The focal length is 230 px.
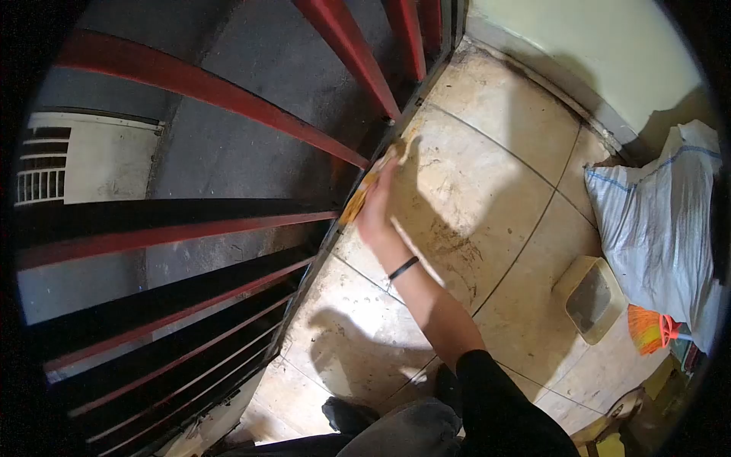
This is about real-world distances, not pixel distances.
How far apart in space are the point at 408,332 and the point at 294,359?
36.4 centimetres

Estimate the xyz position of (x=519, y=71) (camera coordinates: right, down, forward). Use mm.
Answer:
(336, -352, 371)

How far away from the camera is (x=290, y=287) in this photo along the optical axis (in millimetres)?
451

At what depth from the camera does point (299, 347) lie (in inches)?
22.70

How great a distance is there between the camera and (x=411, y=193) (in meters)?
0.474

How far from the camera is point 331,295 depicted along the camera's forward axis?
536 mm

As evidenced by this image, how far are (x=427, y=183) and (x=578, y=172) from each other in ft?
1.210

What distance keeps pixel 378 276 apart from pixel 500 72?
21.79 inches

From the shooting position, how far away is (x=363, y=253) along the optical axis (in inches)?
20.11

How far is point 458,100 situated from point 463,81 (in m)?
0.053

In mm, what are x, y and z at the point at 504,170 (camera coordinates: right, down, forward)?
(270, -113, 416)

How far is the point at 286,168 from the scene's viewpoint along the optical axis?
0.670m

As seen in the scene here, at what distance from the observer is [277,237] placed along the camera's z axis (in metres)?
0.672

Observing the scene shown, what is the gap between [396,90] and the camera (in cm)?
35.0

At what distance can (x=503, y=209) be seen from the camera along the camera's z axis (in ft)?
1.387

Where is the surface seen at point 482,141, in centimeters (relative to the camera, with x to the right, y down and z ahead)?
(22.7, -17.4, 42.4)
